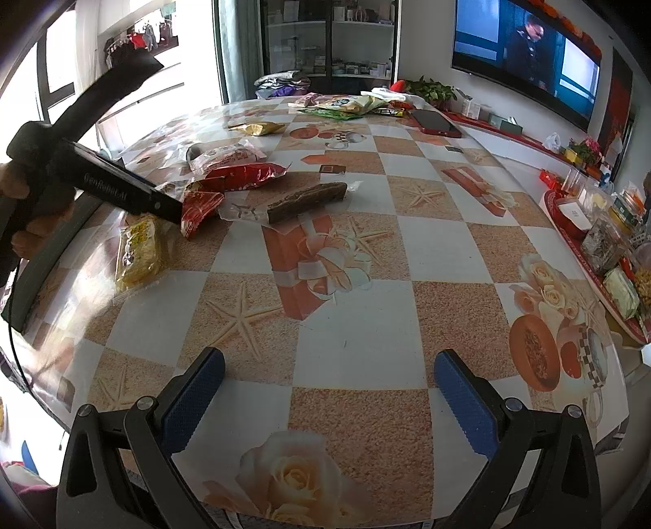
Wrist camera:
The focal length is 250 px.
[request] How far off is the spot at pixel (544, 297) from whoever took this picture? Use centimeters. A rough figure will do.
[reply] 13 centimeters.
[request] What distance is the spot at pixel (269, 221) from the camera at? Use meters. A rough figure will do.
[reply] 0.18 meters.
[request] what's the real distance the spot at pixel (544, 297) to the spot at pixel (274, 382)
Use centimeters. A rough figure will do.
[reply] 18 centimeters.
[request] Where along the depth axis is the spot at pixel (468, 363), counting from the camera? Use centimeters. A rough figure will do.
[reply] 11 centimeters.
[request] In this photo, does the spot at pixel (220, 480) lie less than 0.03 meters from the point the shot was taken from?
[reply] No.
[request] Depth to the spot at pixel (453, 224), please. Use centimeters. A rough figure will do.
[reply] 18 centimeters.
